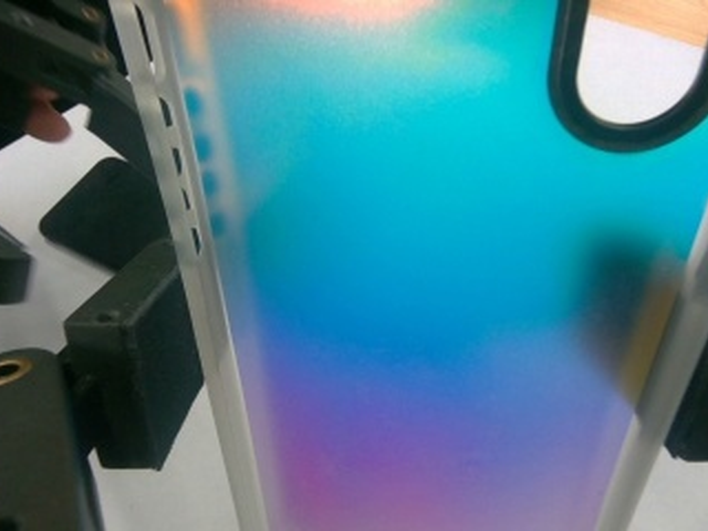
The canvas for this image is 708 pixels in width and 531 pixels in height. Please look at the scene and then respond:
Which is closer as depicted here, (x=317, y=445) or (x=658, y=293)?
(x=658, y=293)

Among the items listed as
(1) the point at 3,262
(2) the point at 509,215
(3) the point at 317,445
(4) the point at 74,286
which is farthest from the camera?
(4) the point at 74,286

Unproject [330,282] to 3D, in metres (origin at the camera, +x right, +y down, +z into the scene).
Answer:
(-0.003, 0.002, 0.071)

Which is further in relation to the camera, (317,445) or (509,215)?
(317,445)

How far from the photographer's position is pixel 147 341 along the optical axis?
7.6 cm

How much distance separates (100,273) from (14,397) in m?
0.276

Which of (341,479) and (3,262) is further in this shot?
(3,262)

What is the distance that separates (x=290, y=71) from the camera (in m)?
0.058

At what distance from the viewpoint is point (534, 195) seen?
6.1 cm

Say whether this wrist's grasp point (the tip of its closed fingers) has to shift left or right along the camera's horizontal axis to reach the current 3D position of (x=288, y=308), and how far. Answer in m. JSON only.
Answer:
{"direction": "left", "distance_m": 0.021}

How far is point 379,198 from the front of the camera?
0.210ft

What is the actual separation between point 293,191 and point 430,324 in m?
0.029

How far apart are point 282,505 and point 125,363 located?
4.6 centimetres

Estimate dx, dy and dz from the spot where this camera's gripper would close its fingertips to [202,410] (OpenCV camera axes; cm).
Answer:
(-8.8, 6.7, 13.3)

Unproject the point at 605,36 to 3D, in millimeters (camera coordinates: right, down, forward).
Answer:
(181, -165, 339)

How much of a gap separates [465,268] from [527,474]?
0.046 m

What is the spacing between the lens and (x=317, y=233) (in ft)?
0.222

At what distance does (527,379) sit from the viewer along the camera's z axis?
0.076m

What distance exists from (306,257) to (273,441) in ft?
0.130

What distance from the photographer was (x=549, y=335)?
72 mm

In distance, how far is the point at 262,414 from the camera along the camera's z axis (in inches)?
3.38

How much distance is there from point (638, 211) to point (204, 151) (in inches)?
2.24

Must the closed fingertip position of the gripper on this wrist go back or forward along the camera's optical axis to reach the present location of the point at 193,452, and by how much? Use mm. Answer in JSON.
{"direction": "forward", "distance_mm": 120}

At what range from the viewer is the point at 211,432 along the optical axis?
0.237 meters

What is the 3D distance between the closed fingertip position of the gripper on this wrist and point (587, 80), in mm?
284

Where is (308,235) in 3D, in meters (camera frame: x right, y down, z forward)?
(-0.006, -0.004, 0.068)

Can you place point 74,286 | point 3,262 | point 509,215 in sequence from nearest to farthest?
point 509,215 < point 3,262 < point 74,286
